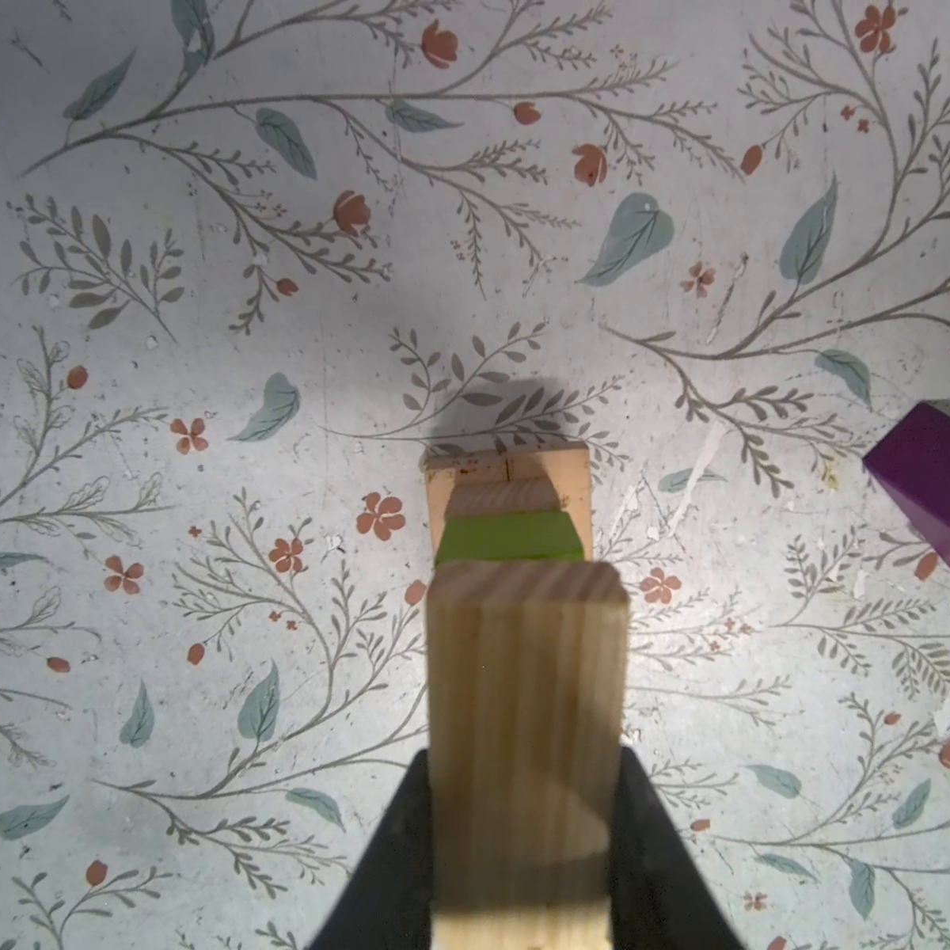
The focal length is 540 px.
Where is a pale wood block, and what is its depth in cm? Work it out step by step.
Location: (523, 621)
Opposite edges: (429, 755), (619, 755)
Size in pixels = 619 - 429 = 190 px
Real size: about 2.8 cm
Depth = focal length * real size / size in pixels = 540 * 2.8 / 190 = 8.0 cm
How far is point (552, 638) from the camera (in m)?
0.08
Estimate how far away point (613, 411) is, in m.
0.19
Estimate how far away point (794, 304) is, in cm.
18.2
